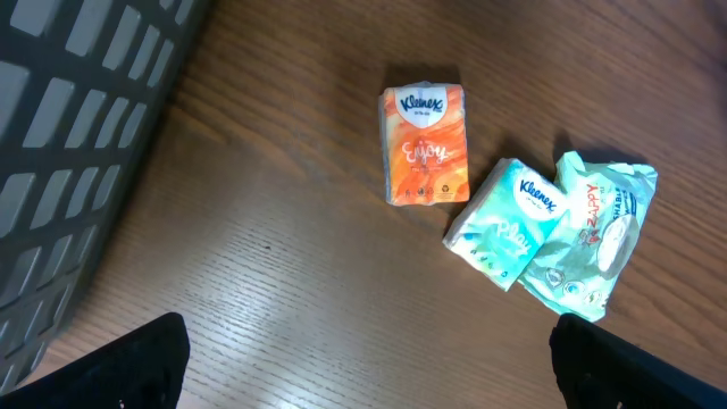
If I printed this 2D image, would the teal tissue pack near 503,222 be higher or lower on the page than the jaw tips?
In the 2D image, the teal tissue pack near 503,222 appears higher than the jaw tips.
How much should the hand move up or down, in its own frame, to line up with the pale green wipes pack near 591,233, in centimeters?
The TCP, moving up or down in the end effector's frame to center on the pale green wipes pack near 591,233, needs to go 5.2 centimeters down.
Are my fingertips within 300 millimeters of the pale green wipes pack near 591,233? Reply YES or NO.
YES
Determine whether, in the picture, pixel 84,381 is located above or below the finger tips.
Pixel 84,381 appears below the finger tips in the picture.
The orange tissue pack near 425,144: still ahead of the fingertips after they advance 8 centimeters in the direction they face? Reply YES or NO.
YES
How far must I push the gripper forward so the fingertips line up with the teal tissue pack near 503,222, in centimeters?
Roughly 14.0 centimeters.
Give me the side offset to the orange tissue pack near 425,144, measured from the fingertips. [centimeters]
Something like 3.8 centimeters right.
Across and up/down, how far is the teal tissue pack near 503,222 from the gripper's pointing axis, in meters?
The in-plane displacement from the gripper axis to the teal tissue pack near 503,222 amounts to 0.090 meters right and 0.043 meters down.
